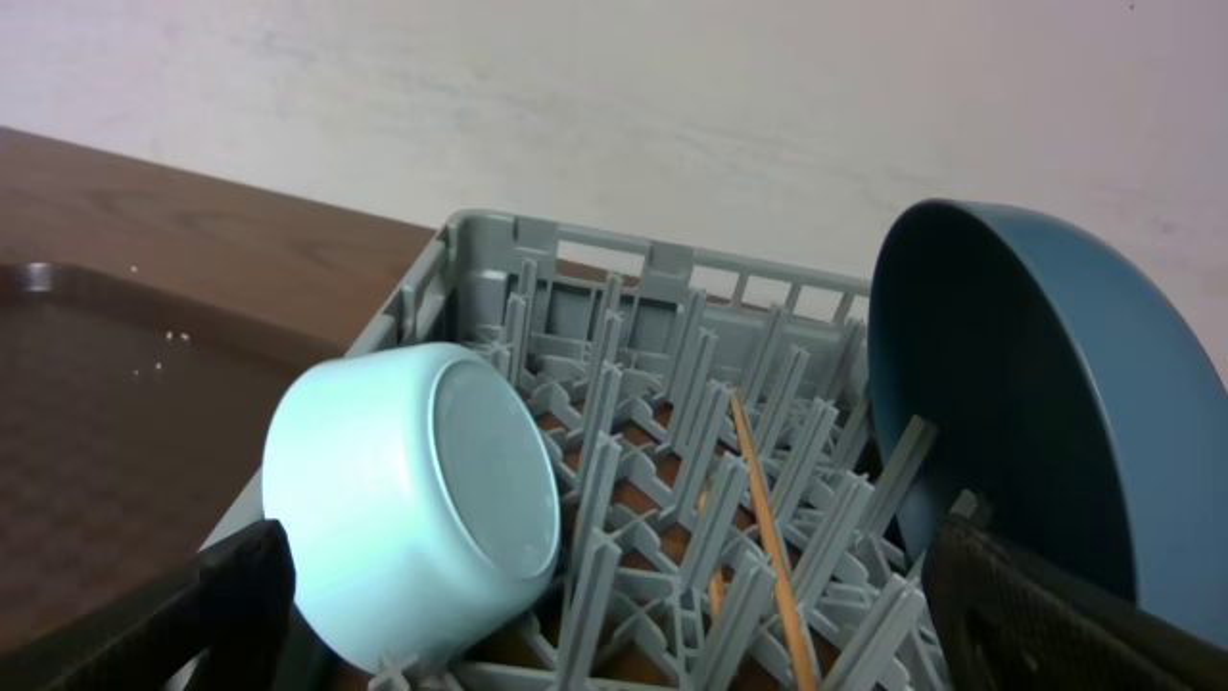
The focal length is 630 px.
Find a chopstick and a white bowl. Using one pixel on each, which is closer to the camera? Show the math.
Chopstick: pixel (795, 640), depth ~ 26.7 cm
White bowl: pixel (411, 496), depth ~ 18.0 cm
Depths: 18.0 < 26.7
Answer: white bowl
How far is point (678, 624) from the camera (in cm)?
26.8
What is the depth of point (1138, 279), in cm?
18.6
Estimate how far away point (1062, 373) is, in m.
0.258
